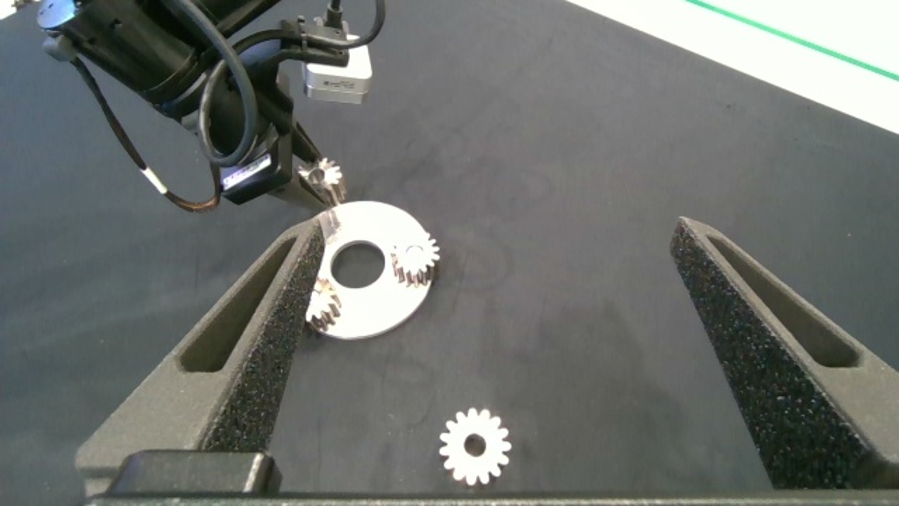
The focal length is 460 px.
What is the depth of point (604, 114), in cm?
52.6
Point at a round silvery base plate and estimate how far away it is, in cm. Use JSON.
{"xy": [372, 224], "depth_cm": 43.5}
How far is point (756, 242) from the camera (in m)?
0.444
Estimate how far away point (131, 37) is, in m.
0.248
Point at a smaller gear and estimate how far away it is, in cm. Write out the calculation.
Location: (323, 311)
Endpoints: (318, 331), (330, 283)
Apparent size = √((330 - 318)² + (331 - 283)²) = 49 px
Actual size ≈ 4.2 cm
Distance = focal length · actual size / apparent size = 460 · 4.2 / 49 = 39.4 cm
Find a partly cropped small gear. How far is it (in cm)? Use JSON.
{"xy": [475, 449], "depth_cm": 34.3}
